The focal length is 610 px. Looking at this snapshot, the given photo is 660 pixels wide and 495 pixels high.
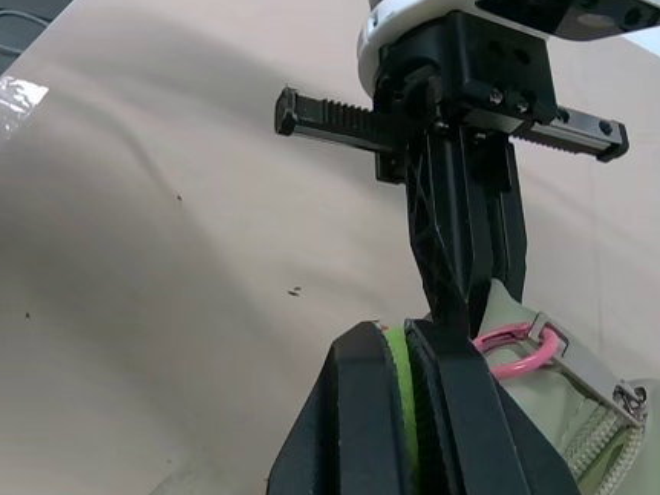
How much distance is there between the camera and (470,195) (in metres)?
0.177

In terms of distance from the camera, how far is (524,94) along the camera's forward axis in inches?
7.00

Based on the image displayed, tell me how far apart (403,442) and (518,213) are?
12.9cm

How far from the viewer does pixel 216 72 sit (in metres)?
0.385

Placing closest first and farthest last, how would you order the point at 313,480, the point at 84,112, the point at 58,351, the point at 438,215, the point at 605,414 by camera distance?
1. the point at 313,480
2. the point at 605,414
3. the point at 438,215
4. the point at 58,351
5. the point at 84,112

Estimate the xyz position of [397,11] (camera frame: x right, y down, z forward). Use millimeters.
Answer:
(20, -71, 184)

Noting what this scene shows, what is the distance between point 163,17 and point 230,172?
0.130 m

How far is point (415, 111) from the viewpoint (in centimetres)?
19.0

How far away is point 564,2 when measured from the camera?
138mm

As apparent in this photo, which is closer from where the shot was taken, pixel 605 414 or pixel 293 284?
pixel 605 414

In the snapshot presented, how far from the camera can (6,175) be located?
29.4 centimetres

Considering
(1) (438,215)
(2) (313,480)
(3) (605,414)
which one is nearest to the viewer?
(2) (313,480)

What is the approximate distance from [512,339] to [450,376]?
0.063 m

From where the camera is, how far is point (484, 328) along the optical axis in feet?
0.463

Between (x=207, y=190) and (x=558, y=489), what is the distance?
0.288 m

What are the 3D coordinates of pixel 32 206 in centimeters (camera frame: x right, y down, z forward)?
(-14.2, -2.0, 29.0)

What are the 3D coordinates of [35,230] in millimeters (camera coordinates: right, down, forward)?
(-137, -8, 282)

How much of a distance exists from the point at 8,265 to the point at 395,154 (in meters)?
0.182

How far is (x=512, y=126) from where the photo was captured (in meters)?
0.180

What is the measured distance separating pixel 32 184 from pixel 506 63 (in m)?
0.231

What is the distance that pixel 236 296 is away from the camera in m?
0.298

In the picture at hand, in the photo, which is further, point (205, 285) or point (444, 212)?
point (205, 285)
